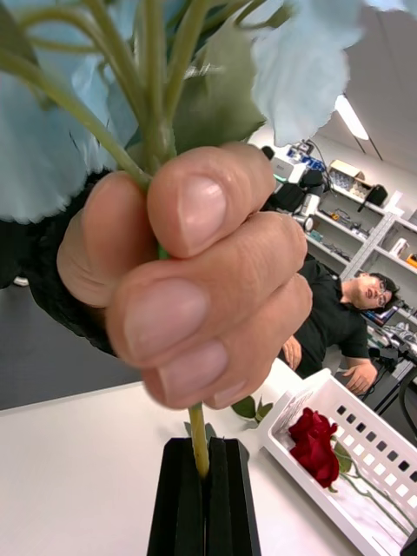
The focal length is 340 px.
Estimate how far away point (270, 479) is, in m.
0.549
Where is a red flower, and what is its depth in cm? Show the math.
Position in the image: (314, 446)
Edges: (306, 470), (331, 447)
Size in pixels = sqrt((331 - 306)^2 + (470 - 447)^2) = 34 px
Real size: about 5.6 cm
Depth = focal length * real size / size in pixels = 340 * 5.6 / 34 = 56.0 cm
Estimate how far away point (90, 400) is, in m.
0.489
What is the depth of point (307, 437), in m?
0.606
